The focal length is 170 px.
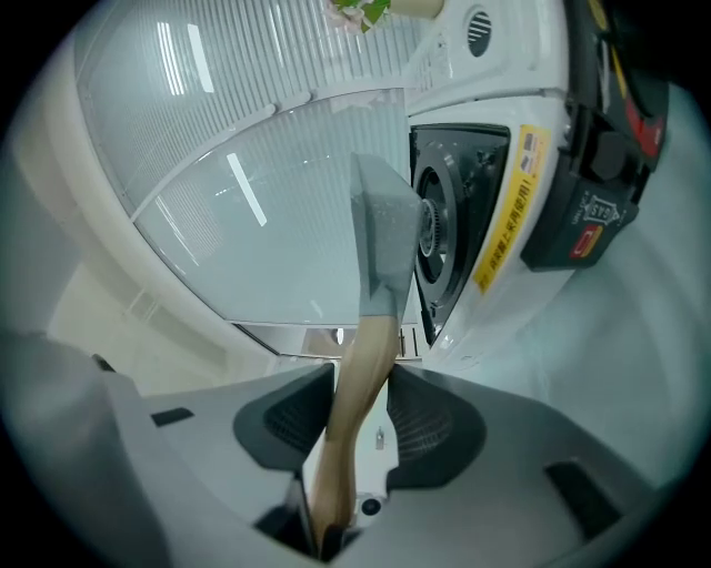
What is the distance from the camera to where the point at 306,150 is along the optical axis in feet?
1.279

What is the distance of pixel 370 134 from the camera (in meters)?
0.356

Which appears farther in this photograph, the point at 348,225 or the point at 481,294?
the point at 348,225

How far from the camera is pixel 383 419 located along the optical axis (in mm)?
1405

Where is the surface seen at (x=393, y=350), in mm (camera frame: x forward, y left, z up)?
(91, -20, -37)

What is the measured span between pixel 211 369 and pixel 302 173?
294.9cm

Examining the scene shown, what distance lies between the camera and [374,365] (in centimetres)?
8.8

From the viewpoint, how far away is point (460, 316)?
0.110 meters

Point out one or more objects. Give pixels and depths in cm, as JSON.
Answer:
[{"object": "handle", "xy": [361, 378], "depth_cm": 8.9}]

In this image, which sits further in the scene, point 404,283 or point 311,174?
point 311,174

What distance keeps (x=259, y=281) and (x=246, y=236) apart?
0.298 m

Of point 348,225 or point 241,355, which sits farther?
point 241,355

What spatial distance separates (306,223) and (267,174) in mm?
213

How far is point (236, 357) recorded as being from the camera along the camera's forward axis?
2206 millimetres

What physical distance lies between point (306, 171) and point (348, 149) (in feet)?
0.467

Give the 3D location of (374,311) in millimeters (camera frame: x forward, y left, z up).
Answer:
(93, -9, -15)

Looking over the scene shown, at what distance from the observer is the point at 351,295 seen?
0.887 metres

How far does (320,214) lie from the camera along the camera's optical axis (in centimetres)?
55.1
